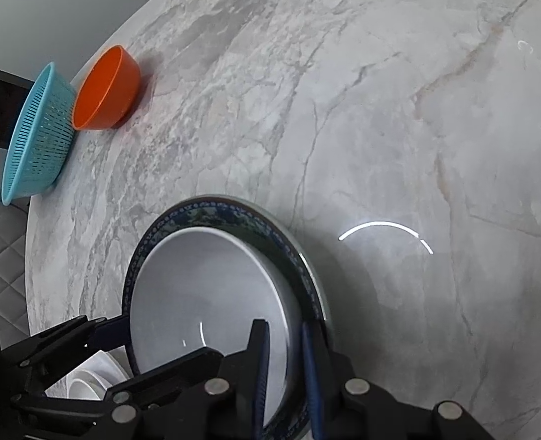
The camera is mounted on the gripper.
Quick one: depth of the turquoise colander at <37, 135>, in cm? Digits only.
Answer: 32
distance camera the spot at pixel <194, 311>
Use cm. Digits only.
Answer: 17
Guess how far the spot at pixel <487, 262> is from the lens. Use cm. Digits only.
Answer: 12
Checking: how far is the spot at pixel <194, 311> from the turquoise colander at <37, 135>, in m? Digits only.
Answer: 0.37
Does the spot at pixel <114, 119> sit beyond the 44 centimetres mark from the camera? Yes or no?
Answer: No
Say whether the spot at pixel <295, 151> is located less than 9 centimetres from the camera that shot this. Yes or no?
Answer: No
